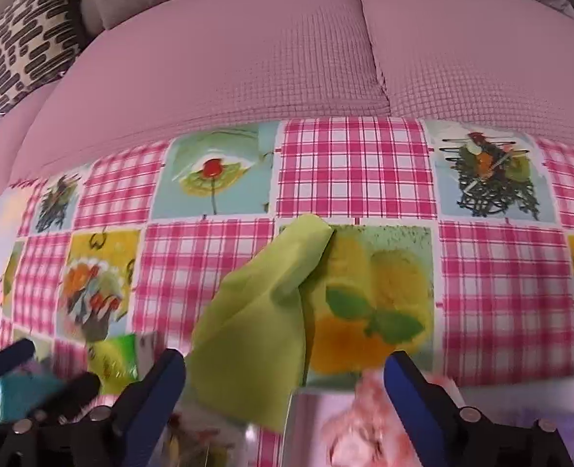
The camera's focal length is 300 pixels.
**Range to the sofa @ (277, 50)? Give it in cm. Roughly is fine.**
34 centimetres.

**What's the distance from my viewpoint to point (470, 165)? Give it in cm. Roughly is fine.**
21 centimetres.

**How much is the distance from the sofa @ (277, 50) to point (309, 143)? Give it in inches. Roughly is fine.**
8 inches.

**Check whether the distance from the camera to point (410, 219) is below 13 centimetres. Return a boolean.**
False

